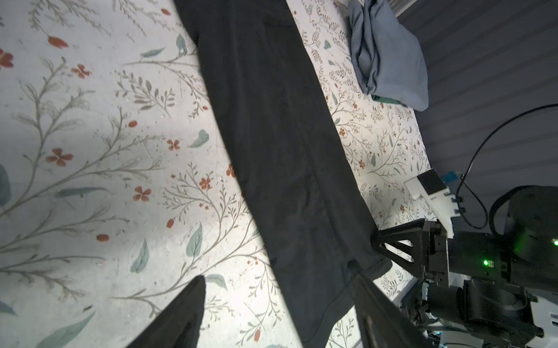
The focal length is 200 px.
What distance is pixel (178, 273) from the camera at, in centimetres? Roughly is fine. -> 19 cm
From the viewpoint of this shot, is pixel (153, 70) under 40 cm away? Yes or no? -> yes
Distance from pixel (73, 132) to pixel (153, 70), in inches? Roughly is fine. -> 4 in
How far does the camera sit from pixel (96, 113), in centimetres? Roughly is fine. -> 18 cm
